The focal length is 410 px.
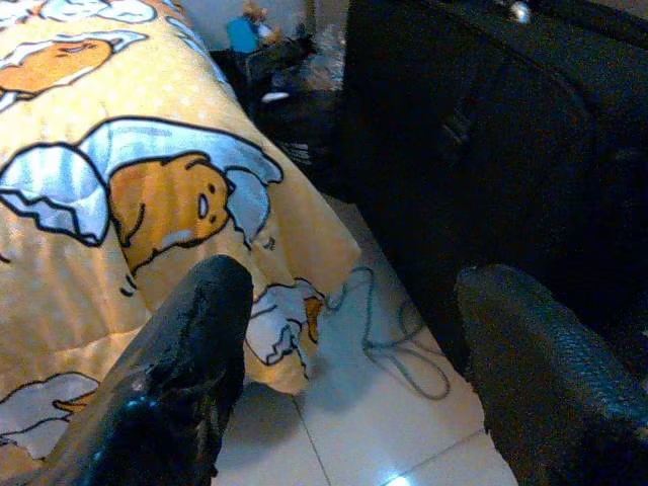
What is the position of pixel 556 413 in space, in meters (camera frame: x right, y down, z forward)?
(0.037, 0.027, 0.065)

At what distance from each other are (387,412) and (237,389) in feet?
2.575

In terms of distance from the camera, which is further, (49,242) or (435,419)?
(435,419)

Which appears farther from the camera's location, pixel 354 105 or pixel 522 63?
pixel 354 105

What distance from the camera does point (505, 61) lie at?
0.508 metres

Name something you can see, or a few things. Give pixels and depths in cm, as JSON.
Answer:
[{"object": "black suitcase", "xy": [486, 132], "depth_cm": 55.9}]

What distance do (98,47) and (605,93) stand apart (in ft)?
1.944

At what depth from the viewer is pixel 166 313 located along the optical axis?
0.072 meters

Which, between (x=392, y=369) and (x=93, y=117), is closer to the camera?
(x=93, y=117)

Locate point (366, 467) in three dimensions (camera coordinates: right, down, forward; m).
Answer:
(0.078, 0.402, 0.730)

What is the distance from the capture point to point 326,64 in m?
1.226

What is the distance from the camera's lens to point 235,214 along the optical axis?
46.9cm

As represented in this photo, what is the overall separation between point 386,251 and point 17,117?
0.769 m

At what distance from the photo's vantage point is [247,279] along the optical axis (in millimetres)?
98

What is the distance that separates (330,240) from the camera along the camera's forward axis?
573 millimetres

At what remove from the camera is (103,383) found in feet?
0.201

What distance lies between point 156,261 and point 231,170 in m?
0.131

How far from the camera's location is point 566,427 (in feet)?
0.204
